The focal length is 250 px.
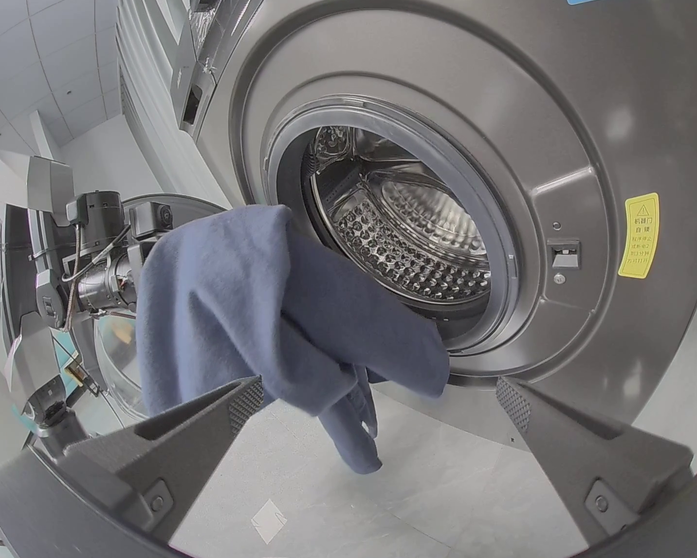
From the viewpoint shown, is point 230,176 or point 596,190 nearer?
point 596,190

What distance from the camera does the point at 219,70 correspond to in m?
0.21

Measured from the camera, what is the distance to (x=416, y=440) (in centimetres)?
51.1

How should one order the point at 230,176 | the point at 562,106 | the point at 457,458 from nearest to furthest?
the point at 562,106 → the point at 230,176 → the point at 457,458

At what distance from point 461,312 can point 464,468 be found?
0.36m

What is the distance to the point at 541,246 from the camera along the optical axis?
0.451ft

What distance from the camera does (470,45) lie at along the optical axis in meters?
0.09

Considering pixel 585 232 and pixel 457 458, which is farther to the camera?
pixel 457 458

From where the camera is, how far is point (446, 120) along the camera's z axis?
0.419 feet

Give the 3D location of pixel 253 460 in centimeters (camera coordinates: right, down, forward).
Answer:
(-29.2, 54.7, 65.6)

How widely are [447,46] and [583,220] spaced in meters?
0.12

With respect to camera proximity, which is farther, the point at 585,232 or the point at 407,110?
the point at 407,110

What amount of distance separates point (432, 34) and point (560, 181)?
10.8 centimetres

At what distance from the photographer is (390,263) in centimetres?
49.1

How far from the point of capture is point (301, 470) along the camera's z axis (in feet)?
1.89

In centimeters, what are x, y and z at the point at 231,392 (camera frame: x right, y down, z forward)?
(-4.1, 4.0, 8.2)

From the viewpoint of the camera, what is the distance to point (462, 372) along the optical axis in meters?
0.30

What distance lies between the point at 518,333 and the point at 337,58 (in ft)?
0.88

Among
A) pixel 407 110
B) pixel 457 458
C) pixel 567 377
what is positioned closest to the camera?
pixel 407 110

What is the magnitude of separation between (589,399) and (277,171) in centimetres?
42.6

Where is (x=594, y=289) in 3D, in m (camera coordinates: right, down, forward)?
(0.161, 0.012, 0.123)

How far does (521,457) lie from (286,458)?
0.57m

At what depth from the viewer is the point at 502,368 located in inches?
9.60
